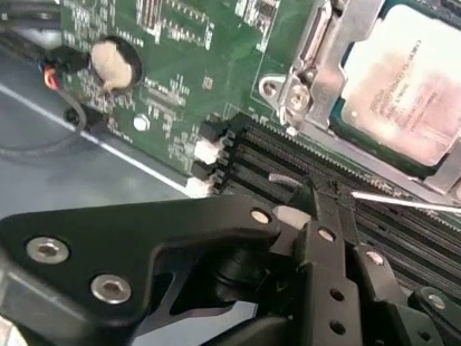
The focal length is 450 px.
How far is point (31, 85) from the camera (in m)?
0.219
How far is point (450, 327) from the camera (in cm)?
10.9
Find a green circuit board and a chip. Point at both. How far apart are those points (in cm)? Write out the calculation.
Green circuit board: at (211, 26), depth ≈ 16.1 cm
Chip: at (422, 79), depth ≈ 13.7 cm
Gap across the image ≈ 7.5 cm
Depth gap = 16.1 - 13.7 = 2.4 cm
Straight-line distance = √(gap across the image² + depth gap²) = √(7.5² + 2.4²) = 7.9 cm
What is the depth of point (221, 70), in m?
0.171
